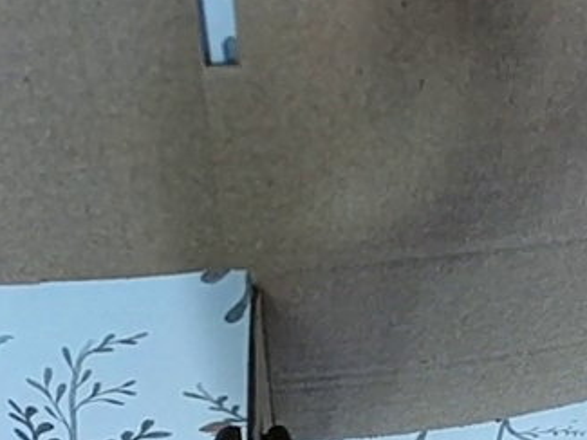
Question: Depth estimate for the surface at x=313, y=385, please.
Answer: 12.1 cm.

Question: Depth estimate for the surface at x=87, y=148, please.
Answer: 8.1 cm.

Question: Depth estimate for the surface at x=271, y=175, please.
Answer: 8.6 cm.

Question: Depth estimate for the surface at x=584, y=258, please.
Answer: 10.5 cm.

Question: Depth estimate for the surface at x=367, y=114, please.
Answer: 8.1 cm.

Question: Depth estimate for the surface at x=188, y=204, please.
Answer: 8.9 cm.

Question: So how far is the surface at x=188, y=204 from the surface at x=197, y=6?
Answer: 3.0 cm.

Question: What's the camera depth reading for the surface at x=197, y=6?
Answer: 6.9 cm.

